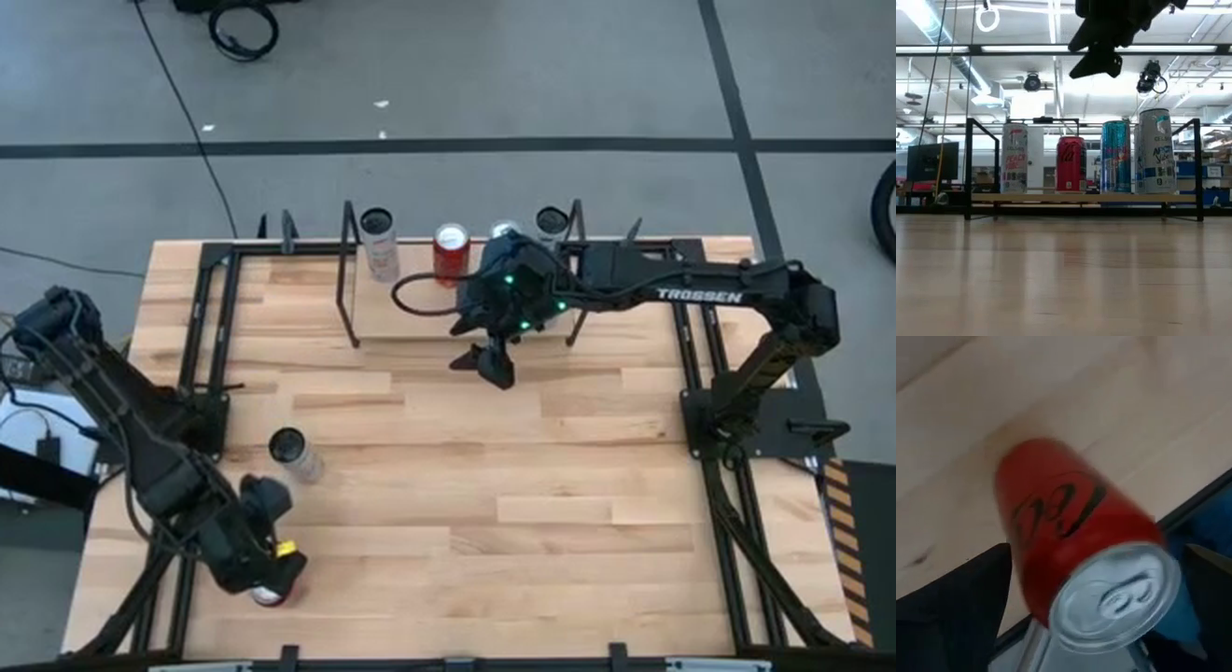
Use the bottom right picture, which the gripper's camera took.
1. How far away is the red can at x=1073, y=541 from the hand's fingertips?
The red can at x=1073, y=541 is 1.7 cm away.
